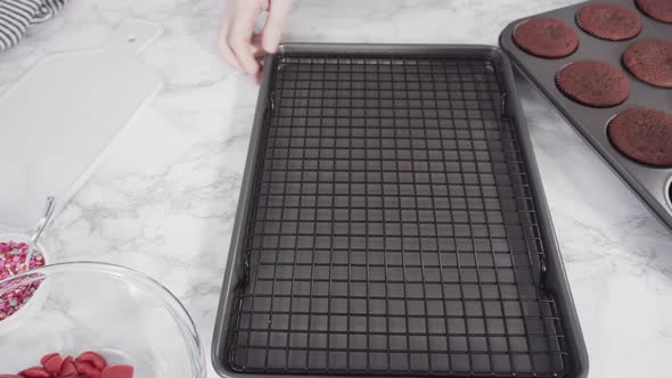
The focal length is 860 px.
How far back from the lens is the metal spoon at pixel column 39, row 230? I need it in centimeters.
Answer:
72.3cm
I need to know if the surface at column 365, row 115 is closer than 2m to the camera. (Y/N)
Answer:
Y
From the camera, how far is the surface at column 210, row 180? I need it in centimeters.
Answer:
80.5cm
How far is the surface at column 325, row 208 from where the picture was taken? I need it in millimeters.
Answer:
749mm
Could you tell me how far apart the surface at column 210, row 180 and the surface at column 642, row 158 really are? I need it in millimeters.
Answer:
392mm
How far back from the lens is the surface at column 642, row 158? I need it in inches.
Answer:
29.5in
